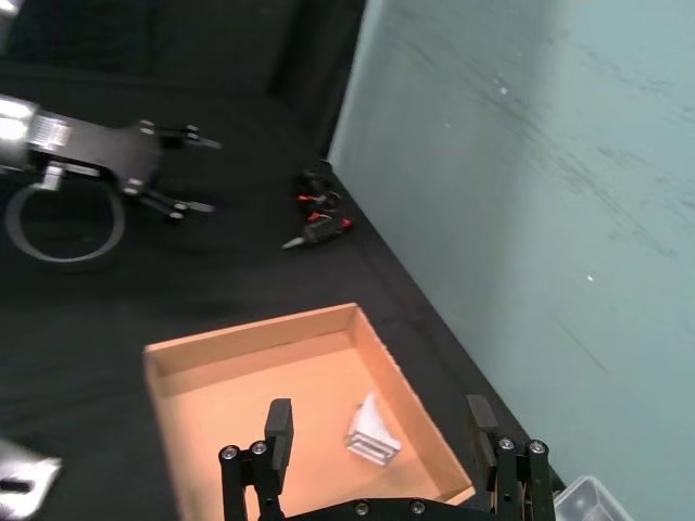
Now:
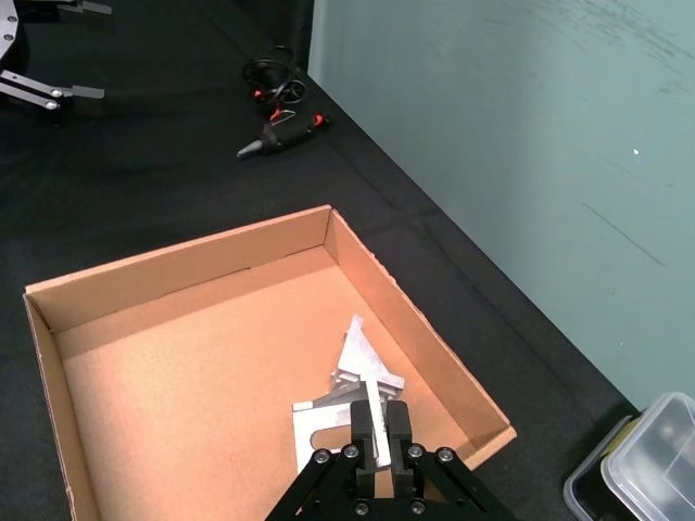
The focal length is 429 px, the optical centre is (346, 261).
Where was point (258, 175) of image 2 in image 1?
[298, 265]
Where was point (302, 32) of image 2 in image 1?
[329, 124]
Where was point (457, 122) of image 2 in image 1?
[453, 224]
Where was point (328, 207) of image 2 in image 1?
[354, 305]
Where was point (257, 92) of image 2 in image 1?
[302, 197]
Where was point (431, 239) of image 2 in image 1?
[425, 333]
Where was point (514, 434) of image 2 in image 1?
[473, 492]
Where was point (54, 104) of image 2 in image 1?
[179, 215]
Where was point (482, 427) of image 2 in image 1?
[451, 485]
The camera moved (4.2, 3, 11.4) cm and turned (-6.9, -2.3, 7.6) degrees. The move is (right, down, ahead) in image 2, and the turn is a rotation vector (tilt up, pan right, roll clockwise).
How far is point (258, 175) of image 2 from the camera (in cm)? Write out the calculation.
In image 1: (298, 265)
Lens distortion: small
With the camera's turn undone = (298, 265) rotated by (6.9, 2.3, -7.6) degrees = (313, 219)
Shift in x = 313 - 258 = 55 px
Pixels from centre = 313 - 346 = -33 px
Depth = (focal length · move right - pixels from centre · move ahead) / shift = (429 · 4.2 - (-33) · 11.4) / 55 = (1801.8 - (-376.2)) / 55 = 2178 / 55 = 39.6 cm
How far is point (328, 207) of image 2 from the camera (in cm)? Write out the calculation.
In image 1: (354, 305)
Lens distortion: small
With the camera's turn undone = (354, 305) rotated by (6.9, 2.3, -7.6) degrees = (373, 251)
Shift in x = 373 - 328 = 45 px
Pixels from centre = 373 - 346 = 27 px
Depth = (focal length · move right - pixels from centre · move ahead) / shift = (429 · 4.2 - 27 · 11.4) / 45 = (1801.8 - 307.8) / 45 = 1494 / 45 = 33.2 cm
